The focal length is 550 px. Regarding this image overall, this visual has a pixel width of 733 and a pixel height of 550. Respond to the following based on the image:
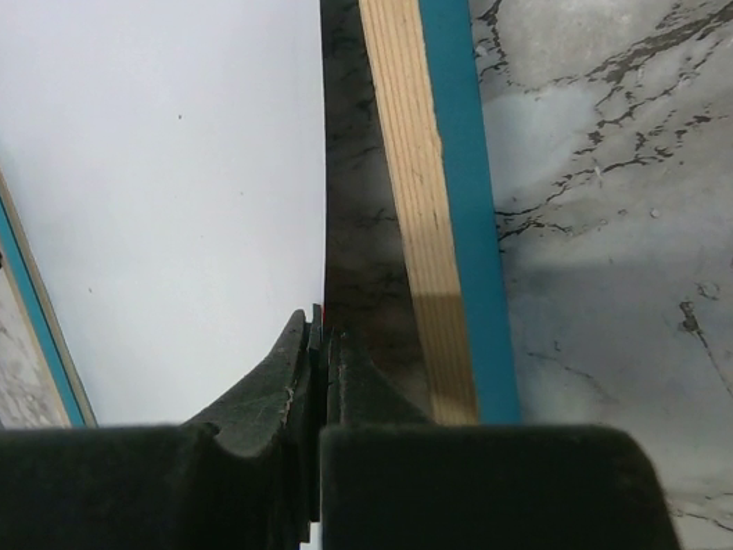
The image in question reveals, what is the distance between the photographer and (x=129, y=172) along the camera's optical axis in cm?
22.9

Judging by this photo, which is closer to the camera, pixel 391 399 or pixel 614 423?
pixel 391 399

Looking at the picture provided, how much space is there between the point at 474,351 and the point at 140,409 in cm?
25.5

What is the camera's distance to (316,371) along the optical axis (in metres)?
0.105

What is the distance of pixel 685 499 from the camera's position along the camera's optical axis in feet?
0.428

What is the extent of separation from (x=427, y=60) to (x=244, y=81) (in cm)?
8.0

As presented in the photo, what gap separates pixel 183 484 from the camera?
0.033 m

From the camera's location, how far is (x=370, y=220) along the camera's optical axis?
16.1 cm

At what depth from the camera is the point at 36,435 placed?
1.34 inches

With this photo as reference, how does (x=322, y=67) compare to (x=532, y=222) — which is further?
(x=322, y=67)

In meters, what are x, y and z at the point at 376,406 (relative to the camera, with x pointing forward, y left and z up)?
(0.086, -0.001, -0.021)

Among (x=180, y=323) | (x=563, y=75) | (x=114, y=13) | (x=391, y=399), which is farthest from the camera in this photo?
(x=180, y=323)

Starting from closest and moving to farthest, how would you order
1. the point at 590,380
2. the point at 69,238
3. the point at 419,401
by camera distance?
the point at 590,380 < the point at 419,401 < the point at 69,238

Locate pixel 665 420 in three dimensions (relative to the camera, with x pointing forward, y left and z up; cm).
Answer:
(12.6, -6.9, -3.4)

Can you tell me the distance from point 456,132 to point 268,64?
0.071 metres

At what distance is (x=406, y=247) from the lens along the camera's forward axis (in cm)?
13.0

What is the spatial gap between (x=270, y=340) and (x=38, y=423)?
1.392ft

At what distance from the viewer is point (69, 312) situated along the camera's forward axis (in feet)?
1.099

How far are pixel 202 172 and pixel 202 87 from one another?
0.100ft

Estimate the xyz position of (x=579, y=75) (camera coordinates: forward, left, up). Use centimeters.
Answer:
(11.2, -4.4, 4.1)

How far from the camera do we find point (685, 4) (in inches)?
3.81

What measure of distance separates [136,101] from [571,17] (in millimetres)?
165

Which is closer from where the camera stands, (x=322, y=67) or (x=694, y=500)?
(x=694, y=500)
